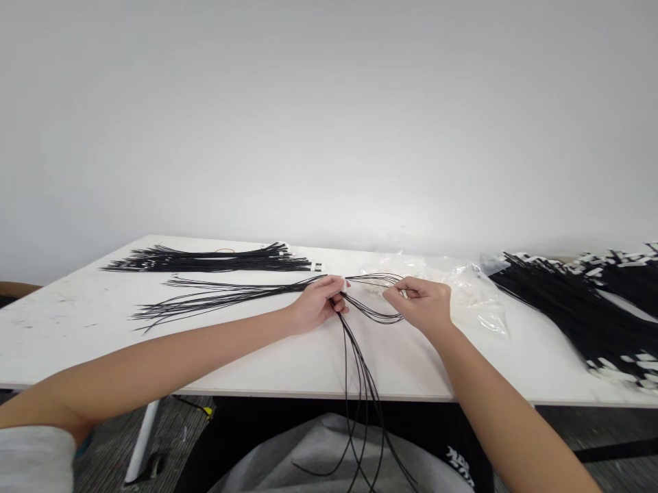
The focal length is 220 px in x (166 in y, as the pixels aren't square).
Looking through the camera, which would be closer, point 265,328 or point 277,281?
point 265,328

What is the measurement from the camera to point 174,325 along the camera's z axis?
31.8cm

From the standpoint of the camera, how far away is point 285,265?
0.480 meters

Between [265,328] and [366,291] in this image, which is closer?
[265,328]

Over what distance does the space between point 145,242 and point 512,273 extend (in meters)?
0.888

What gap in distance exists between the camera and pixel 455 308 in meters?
0.386

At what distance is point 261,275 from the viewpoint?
44.4 cm

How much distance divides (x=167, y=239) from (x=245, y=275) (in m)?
0.286

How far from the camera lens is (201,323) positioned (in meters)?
0.327

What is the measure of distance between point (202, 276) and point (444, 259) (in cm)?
59.6

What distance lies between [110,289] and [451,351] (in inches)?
21.23

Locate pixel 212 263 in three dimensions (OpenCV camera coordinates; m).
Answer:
(-0.249, 0.049, 0.466)

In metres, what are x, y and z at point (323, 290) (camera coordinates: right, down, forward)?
(-0.008, 0.088, 0.330)

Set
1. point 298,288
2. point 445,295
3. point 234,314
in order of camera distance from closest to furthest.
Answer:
point 445,295 → point 234,314 → point 298,288

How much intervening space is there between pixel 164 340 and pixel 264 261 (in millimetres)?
261

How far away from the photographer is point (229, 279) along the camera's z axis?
42.6 centimetres

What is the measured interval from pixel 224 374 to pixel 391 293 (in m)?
0.241

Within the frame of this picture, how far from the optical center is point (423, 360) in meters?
0.306

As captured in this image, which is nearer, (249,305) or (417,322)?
(417,322)

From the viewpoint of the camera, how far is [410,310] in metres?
0.276

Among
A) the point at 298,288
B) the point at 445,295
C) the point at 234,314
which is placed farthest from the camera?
the point at 298,288

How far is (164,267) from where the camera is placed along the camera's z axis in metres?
0.439

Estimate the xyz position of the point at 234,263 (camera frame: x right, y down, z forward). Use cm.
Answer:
(-20.6, 4.8, 47.3)
